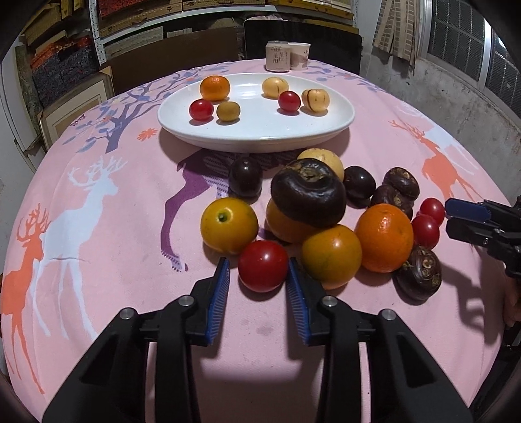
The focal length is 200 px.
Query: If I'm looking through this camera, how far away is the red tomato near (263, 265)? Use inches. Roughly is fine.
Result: 4 in
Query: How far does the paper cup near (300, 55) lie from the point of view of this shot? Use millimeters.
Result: 412 mm
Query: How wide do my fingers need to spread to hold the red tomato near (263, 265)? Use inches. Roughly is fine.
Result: 1 in
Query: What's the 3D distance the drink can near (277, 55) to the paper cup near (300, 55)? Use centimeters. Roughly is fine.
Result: 8 cm
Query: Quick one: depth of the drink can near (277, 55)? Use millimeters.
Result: 390 mm
